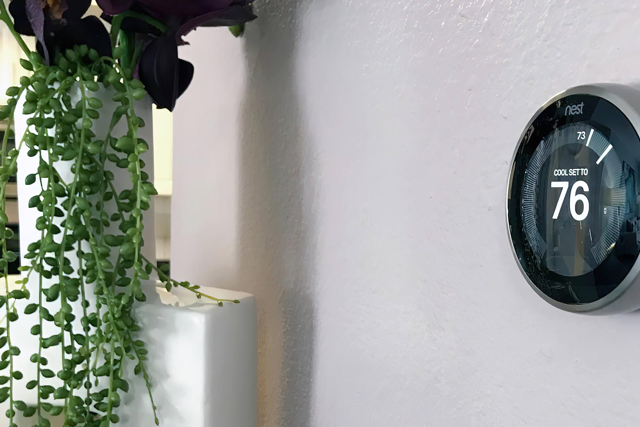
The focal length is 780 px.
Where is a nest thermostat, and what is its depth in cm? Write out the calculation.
Pixel: (606, 199)
Edge pixels: (592, 312), (619, 85)
Size in pixels = √((619 − 592)² + (312 − 85)²) = 229 px
True size ≈ 8.2 cm
Depth = focal length × true size ÷ size in pixels = 780 × 8.2 ÷ 229 = 27.9 cm
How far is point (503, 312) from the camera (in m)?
0.344
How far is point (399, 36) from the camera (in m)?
0.406
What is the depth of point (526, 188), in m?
0.313
